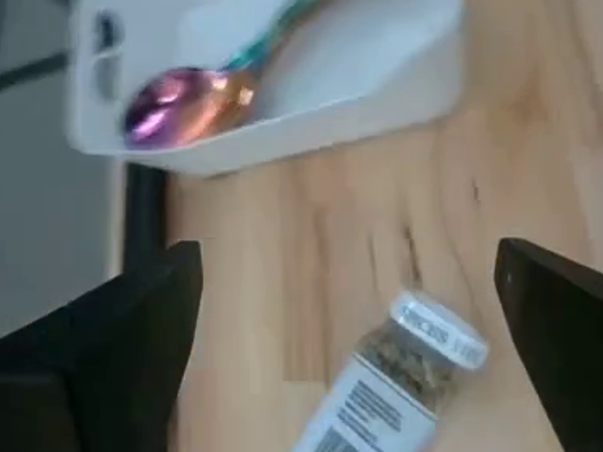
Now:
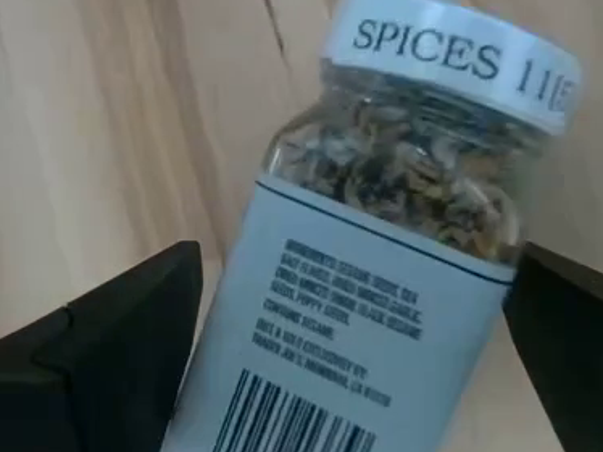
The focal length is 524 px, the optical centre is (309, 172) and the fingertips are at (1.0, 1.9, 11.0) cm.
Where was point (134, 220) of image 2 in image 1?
[287, 358]
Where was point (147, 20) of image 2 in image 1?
[313, 254]
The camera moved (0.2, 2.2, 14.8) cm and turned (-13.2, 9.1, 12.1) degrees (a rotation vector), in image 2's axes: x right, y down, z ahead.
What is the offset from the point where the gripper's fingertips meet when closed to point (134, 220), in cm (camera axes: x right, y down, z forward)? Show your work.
Match in image 1: (287, 358)
Lens distortion: small
Corrected for the turn = (287, 358) rotated by (13.2, -9.1, -12.1) degrees = (232, 241)
Disparity in x = 232 - 134 = 98 px
Pixels from centre = 232 - 309 = -77 px
Depth = (focal length · move right - pixels from centre · move ahead) / disparity = (524 · 0.2 - (-77) · 14.8) / 98 = (104.8 - (-1139.6)) / 98 = 1244.4 / 98 = 12.7 cm
Right of the camera = (x - centre x) · depth / focal length = (134 - 309) · 12.7 / 524 = -4.2 cm
Down from the camera = (y - centre y) · depth / focal length = (220 - 172) · 12.7 / 524 = 1.2 cm
Offset = (right, down, depth) - fingertips = (-4.2, 1.2, 12.7) - (1.0, 1.9, 11.0) = (-5.2, -0.7, 1.7) cm
Is that point where the fingertips would close? no
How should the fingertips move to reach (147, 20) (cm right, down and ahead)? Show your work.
Match in image 1: (313, 254)
Lens distortion: small
Corrected for the turn = (313, 254) rotated by (13.2, -9.1, -12.1) degrees = (234, 140)
Disparity in y = 140 - 20 = 120 px
Pixels from centre = 140 - 172 = -32 px
Depth = (focal length · move down - pixels from centre · move ahead) / disparity = (524 · 2.2 - (-32) · 14.8) / 120 = (1152.8 - (-473.6)) / 120 = 1626.4 / 120 = 13.6 cm
Right of the camera = (x - centre x) · depth / focal length = (147 - 309) · 13.6 / 524 = -4.2 cm
Down from the camera = (y - centre y) · depth / focal length = (20 - 172) · 13.6 / 524 = -3.9 cm
Offset = (right, down, depth) - fingertips = (-4.2, -3.9, 13.6) - (1.0, 1.9, 11.0) = (-5.2, -5.8, 2.6) cm
Is that point where the fingertips would close? no
